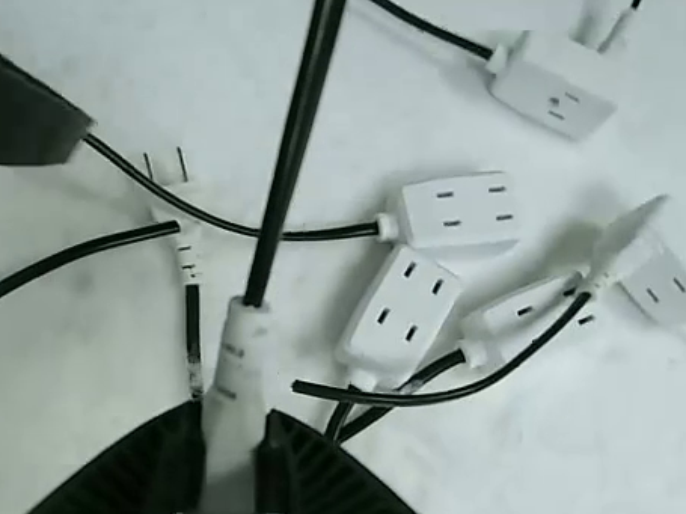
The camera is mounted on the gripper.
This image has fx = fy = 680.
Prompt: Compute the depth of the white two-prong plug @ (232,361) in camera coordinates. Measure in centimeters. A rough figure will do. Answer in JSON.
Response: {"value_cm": 12}

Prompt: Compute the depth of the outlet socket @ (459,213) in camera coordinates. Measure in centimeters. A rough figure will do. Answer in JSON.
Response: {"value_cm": 27}

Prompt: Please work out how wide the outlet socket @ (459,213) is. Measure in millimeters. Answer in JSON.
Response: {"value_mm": 30}

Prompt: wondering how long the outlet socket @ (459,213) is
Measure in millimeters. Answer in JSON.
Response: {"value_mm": 51}

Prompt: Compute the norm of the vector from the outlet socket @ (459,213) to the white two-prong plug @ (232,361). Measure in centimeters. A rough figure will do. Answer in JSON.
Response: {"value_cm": 18}

